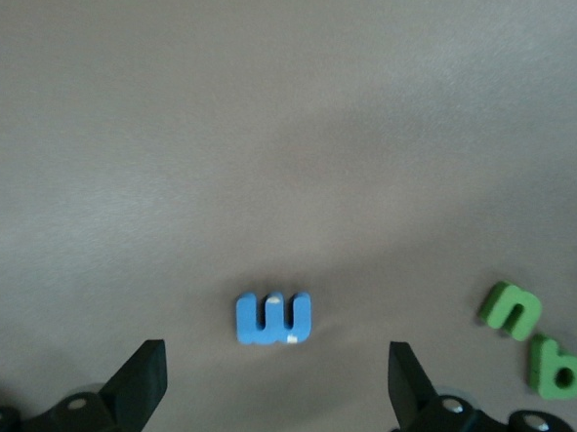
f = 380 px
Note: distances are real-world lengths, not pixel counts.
Euclidean distance the spot at [254, 144] to the spot at [223, 223]:
4 cm
depth at the spot at [369, 266]:
19 cm
depth to the spot at [218, 426]:
20 cm
straight-line distance the spot at [218, 426] to the spot at [488, 185]:
19 cm
